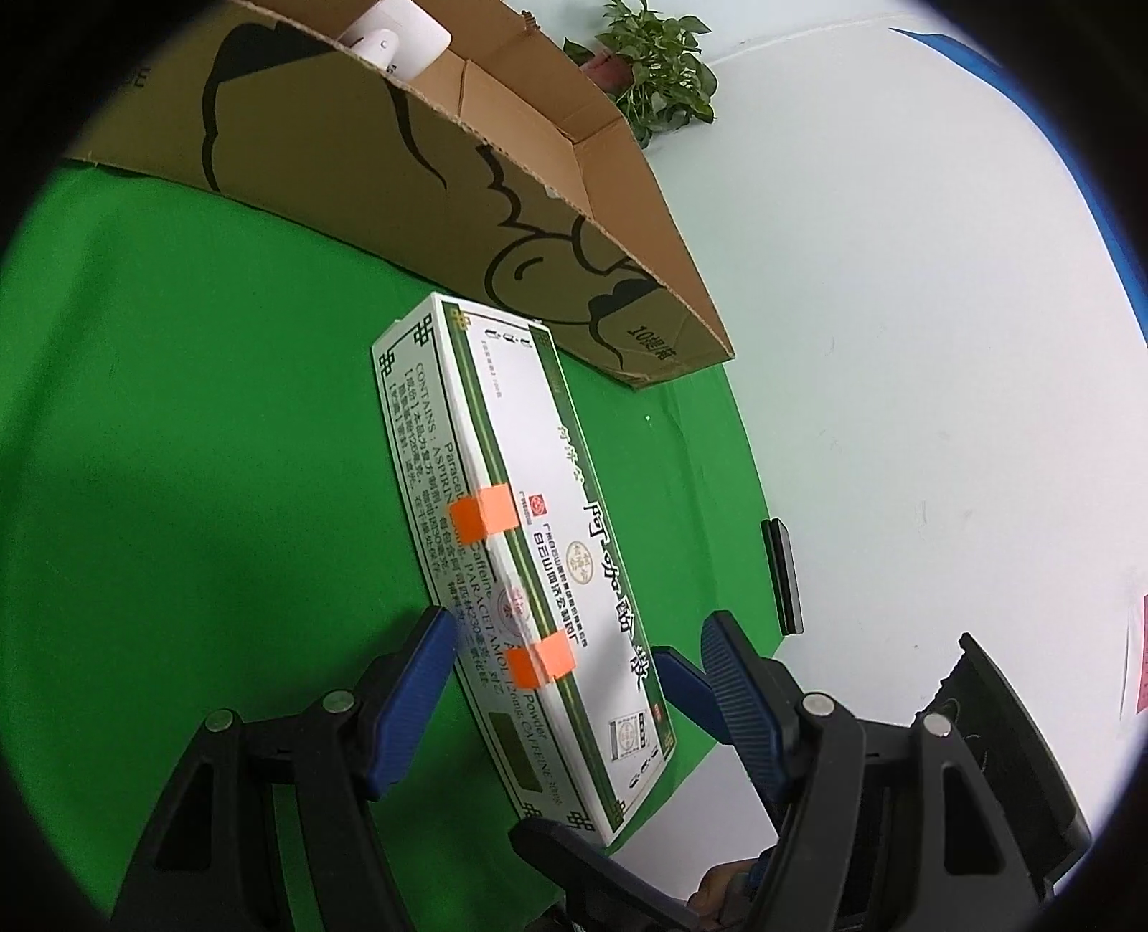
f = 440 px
<question>Tell me whether the long white-and-green medicine box at [532, 574] needs to go down or up in the image to reach the wide cardboard tray at [431, 144].</question>
<answer>up</answer>
<question>The long white-and-green medicine box at [532, 574] narrower than 3 cm? Return a boolean.</question>
<answer>false</answer>
